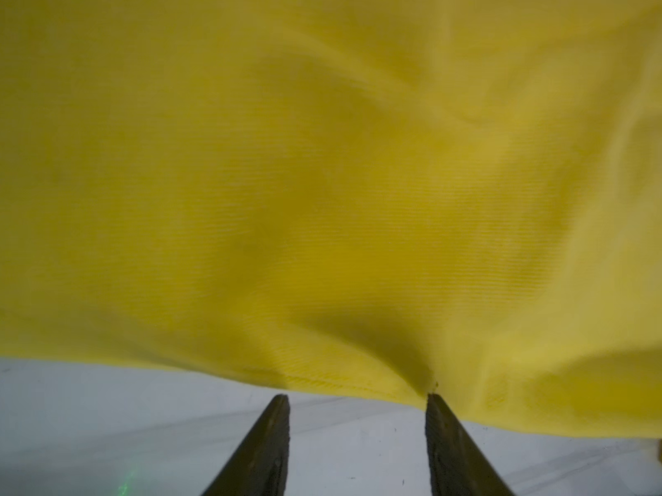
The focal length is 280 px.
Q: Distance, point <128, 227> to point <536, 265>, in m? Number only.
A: 0.130
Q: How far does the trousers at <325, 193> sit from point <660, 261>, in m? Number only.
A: 0.149
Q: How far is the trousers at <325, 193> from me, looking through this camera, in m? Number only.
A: 0.084
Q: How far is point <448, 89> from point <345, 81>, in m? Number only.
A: 0.030
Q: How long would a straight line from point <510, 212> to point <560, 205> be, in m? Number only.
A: 0.018
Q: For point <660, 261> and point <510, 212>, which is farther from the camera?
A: point <660, 261>
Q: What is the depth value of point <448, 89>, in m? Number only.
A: 0.077
